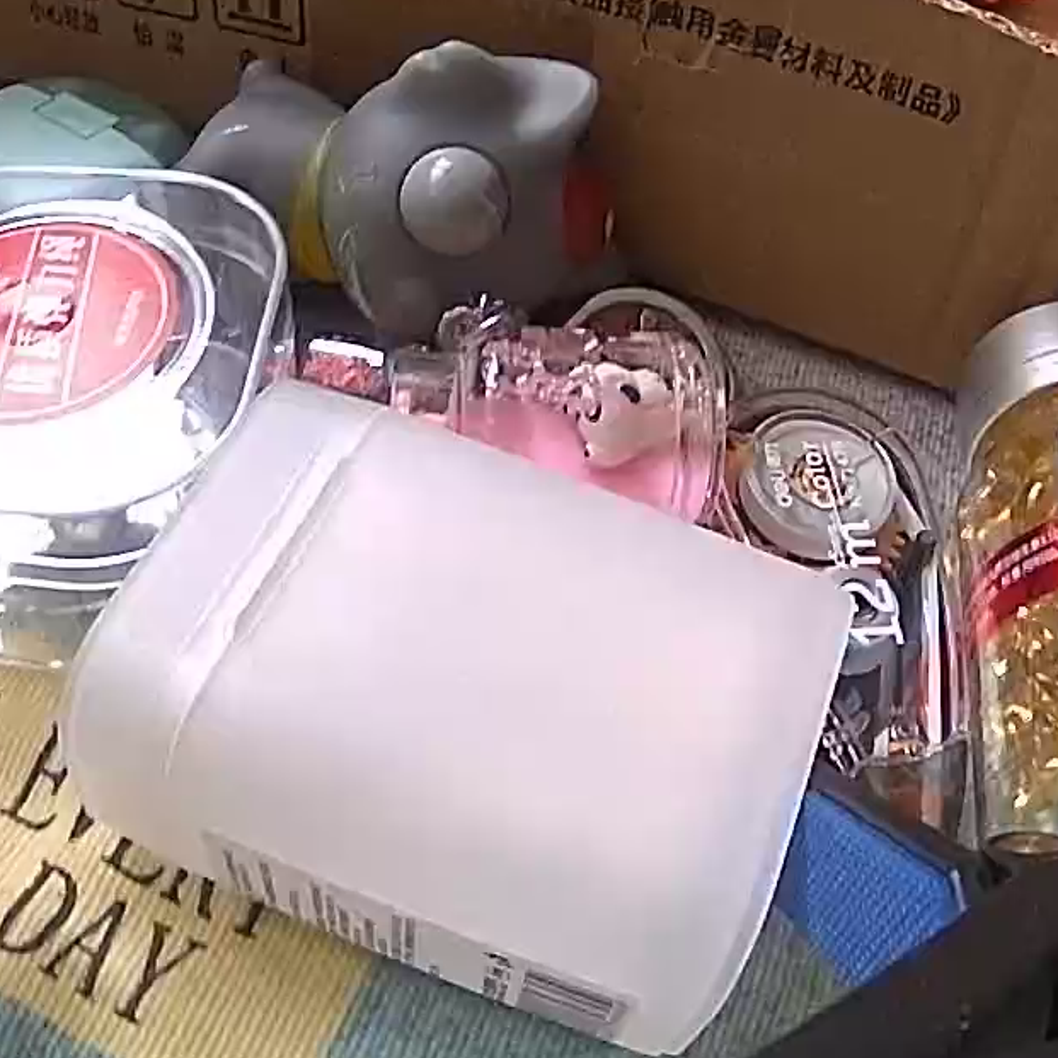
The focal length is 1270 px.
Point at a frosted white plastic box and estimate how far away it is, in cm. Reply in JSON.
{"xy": [498, 723], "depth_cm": 13.7}
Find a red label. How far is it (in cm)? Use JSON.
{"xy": [34, 316], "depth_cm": 18.3}
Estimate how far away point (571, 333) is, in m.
0.20
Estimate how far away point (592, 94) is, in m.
0.19
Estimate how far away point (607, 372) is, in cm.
19.1
